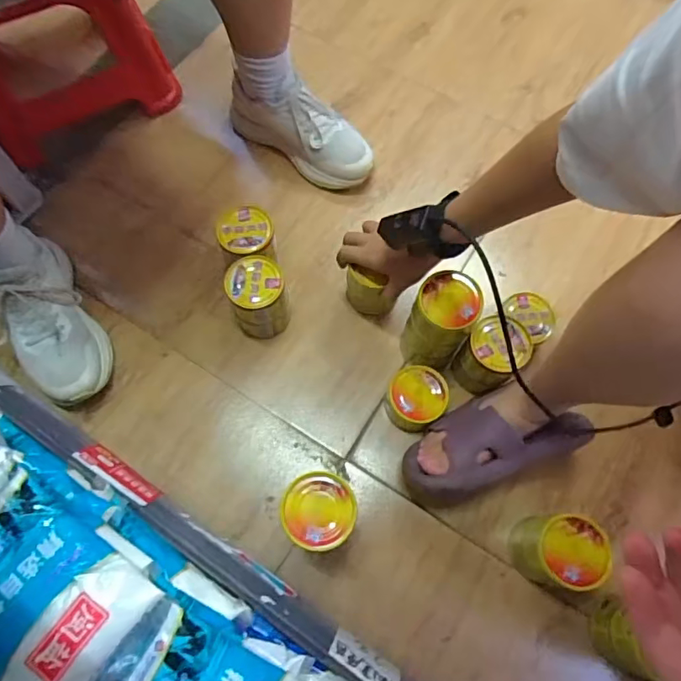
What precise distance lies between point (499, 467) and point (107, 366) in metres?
0.50

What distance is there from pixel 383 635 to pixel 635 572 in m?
0.44

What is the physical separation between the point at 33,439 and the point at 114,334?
24.8 cm

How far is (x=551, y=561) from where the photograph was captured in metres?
0.51

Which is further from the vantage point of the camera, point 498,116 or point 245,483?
point 498,116

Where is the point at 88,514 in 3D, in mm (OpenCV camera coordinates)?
(-199, 138, 404)

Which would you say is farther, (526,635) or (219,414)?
(219,414)

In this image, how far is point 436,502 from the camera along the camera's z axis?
60.2cm

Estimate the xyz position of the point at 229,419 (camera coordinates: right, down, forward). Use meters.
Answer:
(-0.144, 0.103, 0.663)

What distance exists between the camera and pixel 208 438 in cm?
65.6

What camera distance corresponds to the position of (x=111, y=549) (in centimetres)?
37.6

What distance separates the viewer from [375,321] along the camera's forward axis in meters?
0.71

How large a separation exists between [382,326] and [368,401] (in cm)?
10.8

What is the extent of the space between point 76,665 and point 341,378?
16.69 inches

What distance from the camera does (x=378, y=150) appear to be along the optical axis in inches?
32.28

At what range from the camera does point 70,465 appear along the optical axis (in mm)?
471

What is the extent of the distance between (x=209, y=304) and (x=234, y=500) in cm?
26.7

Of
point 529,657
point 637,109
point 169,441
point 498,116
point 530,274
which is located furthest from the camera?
point 498,116

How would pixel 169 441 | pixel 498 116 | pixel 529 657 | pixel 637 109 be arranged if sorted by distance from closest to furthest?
1. pixel 637 109
2. pixel 529 657
3. pixel 169 441
4. pixel 498 116

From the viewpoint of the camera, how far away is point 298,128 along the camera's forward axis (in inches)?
29.26

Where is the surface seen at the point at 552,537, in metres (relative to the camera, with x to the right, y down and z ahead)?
(0.216, 0.200, 0.520)

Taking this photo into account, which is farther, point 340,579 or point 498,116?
point 498,116

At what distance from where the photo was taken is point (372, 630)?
0.57 meters
